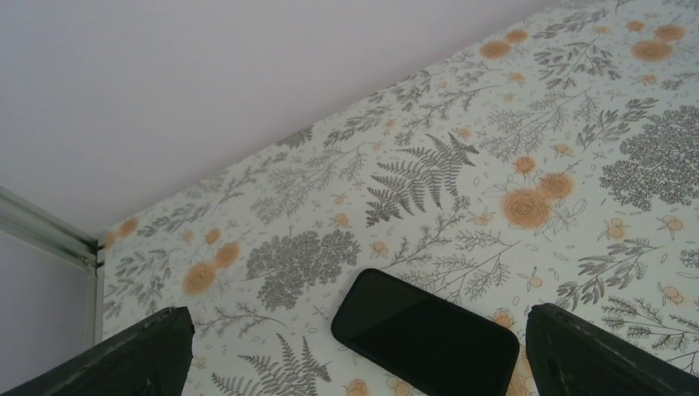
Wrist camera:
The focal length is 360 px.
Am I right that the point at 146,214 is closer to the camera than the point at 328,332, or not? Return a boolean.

false

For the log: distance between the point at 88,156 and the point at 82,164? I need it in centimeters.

1.5 cm

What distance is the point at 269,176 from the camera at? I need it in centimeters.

47.3 cm

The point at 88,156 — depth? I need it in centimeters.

42.3 cm

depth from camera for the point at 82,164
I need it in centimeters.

42.7 cm

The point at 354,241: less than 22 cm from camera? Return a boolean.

false

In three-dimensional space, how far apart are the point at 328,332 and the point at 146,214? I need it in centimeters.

32.1 cm

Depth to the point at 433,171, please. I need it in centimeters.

41.3 cm

